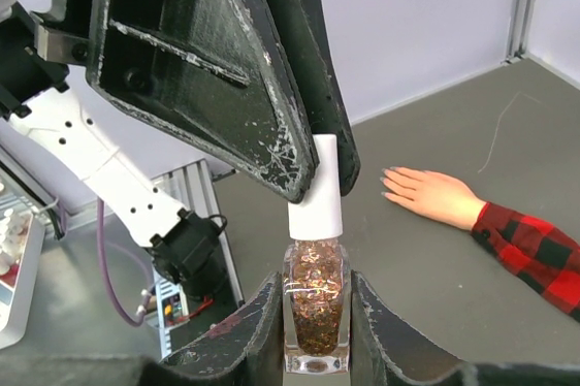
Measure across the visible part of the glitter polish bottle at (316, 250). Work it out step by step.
True size ≈ 7.1 cm
Edges: (316, 135), (316, 374)
Apparent size = 374 - 135 = 239 px
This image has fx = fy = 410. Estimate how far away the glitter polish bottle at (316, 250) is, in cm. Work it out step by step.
Distance = focal length * true size / apparent size = 410 * 7.1 / 239 = 12.2 cm
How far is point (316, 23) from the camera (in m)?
0.13
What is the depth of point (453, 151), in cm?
71.3
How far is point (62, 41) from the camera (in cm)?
12.3
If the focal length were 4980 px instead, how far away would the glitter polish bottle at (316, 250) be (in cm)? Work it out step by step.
Distance = focal length * true size / apparent size = 4980 * 7.1 / 239 = 147.9 cm
